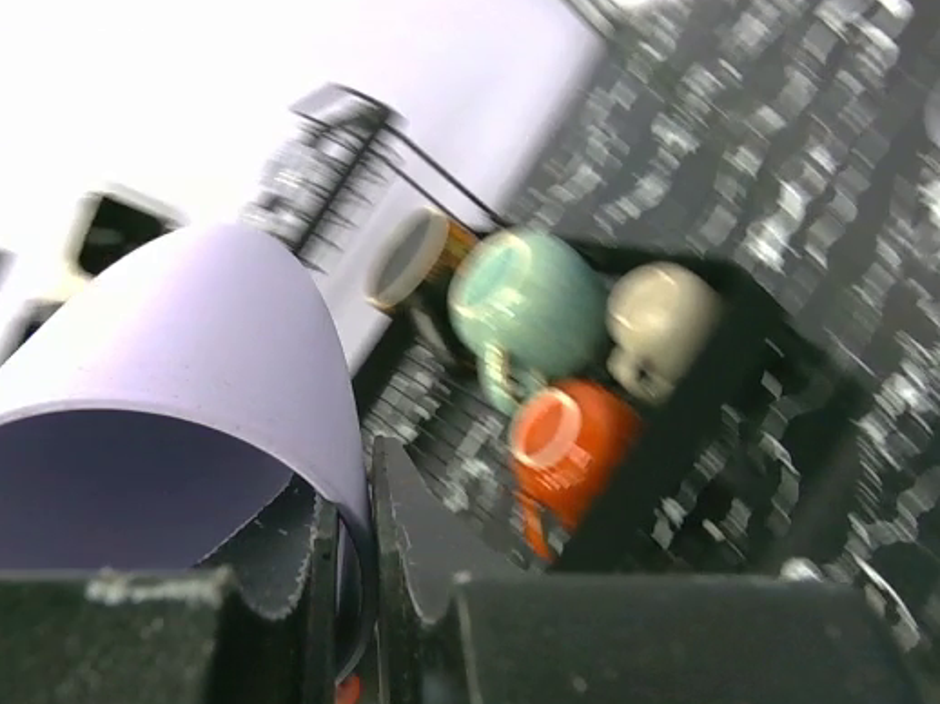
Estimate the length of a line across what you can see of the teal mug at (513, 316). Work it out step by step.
Actual span ≈ 10.5 cm
Opposite edges: (467, 345), (591, 269)
Apparent span = √((591 - 467)² + (345 - 269)²) = 145 px
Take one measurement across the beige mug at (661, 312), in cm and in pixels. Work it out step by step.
Actual span ≈ 7.8 cm
Opposite edges: (616, 380), (689, 271)
Apparent span = √((689 - 616)² + (380 - 271)²) = 131 px
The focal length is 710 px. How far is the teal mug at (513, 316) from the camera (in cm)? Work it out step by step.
Distance = focal length · actual span / apparent span = 710 · 10.5 / 145 = 51.4 cm
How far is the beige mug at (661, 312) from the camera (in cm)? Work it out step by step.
Distance = focal length · actual span / apparent span = 710 · 7.8 / 131 = 42.3 cm
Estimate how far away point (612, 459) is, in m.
0.405
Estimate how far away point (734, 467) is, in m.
0.416
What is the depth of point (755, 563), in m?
0.375
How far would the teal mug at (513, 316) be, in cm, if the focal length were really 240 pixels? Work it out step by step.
Distance = focal length · actual span / apparent span = 240 · 10.5 / 145 = 17.4 cm
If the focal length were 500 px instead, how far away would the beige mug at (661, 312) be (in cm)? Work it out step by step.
Distance = focal length · actual span / apparent span = 500 · 7.8 / 131 = 29.8 cm
